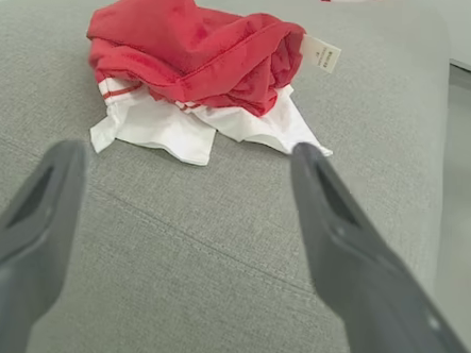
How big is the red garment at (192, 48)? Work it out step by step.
Actual span ≈ 17.0 cm
Endpoints: (92, 18), (291, 78)
Span in the image = √((291 − 92)² + (78 − 18)²) = 208 px
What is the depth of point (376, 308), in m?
0.086
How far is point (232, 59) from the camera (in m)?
0.375
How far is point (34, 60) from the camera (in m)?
0.460
